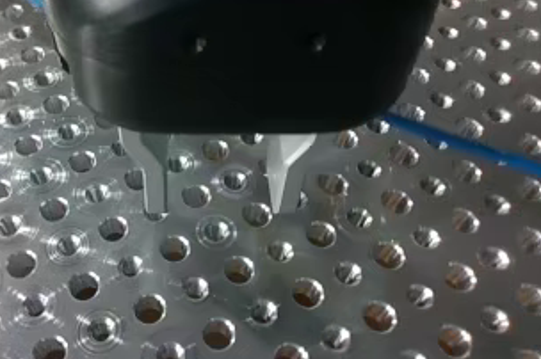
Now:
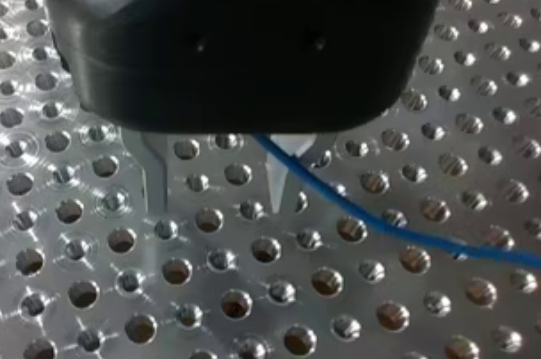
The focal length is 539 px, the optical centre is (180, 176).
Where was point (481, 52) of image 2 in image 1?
[461, 57]
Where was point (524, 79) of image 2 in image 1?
[505, 77]
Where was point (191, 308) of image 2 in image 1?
out of view
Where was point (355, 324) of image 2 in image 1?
out of view
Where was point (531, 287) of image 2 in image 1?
out of view
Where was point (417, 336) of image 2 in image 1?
out of view
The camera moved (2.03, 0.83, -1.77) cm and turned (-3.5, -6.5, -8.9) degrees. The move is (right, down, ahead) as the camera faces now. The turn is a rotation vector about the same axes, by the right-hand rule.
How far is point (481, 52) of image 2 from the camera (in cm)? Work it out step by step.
In image 1: (461, 57)
Lens distortion: small
Corrected for the turn = (461, 57) rotated by (3.5, 6.5, 8.9) degrees = (568, 66)
Disparity in x = 568 − 481 = 87 px
Pixels from centre = 568 − 180 = 388 px
Depth = (focal length × move right − pixels from centre × move ahead) ÷ disparity = (539 × 2.03 − 388 × (-1.77)) ÷ 87 = (1094.17 − (-686.76)) ÷ 87 = 1780.93 ÷ 87 = 20.5 cm
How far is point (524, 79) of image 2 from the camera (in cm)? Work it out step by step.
In image 1: (505, 77)
Lens distortion: small
Corrected for the turn = (505, 77) rotated by (3.5, 6.5, 8.9) degrees = (615, 95)
Disparity in x = 615 − 524 = 91 px
Pixels from centre = 615 − 180 = 435 px
Depth = (focal length × move right − pixels from centre × move ahead) ÷ disparity = (539 × 2.03 − 435 × (-1.77)) ÷ 91 = (1094.17 − (-769.95)) ÷ 91 = 1864.12 ÷ 91 = 20.5 cm
